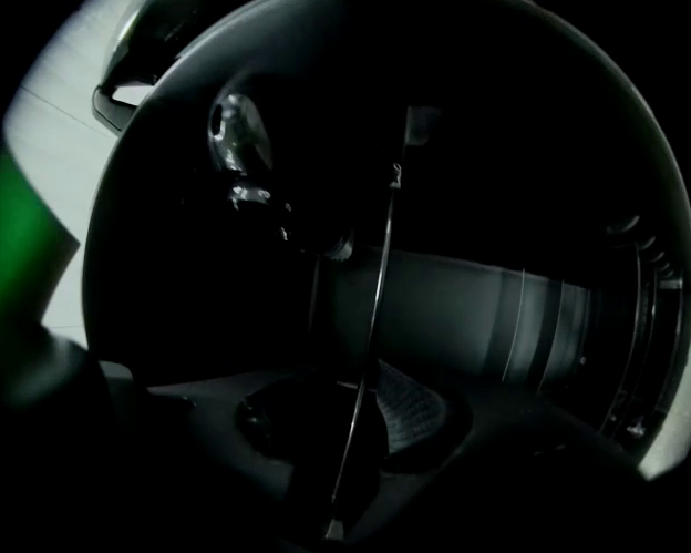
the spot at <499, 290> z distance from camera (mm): 251
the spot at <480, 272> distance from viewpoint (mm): 259
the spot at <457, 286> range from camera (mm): 267
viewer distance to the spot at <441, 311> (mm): 271
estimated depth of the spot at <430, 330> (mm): 273
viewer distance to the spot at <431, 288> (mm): 274
